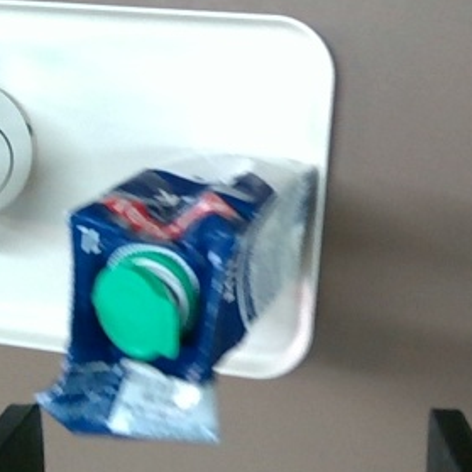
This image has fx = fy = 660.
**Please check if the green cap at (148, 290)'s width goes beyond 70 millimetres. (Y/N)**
N

